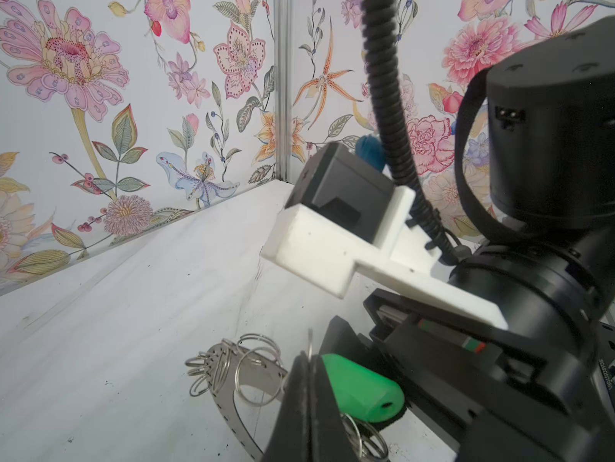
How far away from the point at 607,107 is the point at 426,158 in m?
0.585

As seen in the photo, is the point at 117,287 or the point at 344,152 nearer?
the point at 344,152

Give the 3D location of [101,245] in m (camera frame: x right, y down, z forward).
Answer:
(-0.400, 0.025, 0.505)

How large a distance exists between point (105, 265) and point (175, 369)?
0.255 m

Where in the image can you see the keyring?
(239,380)

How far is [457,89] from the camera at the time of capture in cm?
53.7

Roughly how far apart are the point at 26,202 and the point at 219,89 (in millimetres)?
410

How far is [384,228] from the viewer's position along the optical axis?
90 mm

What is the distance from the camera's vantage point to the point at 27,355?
0.306 meters

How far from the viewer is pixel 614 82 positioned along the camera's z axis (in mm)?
79

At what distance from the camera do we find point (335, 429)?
6.5 centimetres

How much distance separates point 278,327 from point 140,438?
6.63 inches

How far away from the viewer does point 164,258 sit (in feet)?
1.521

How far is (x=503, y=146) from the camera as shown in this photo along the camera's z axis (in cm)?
11.1

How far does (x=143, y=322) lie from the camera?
35.0 centimetres

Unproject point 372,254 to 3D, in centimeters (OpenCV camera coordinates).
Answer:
(2.2, 0.7, 8.7)

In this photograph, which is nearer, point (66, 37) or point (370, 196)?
point (370, 196)

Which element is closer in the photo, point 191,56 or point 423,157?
point 191,56
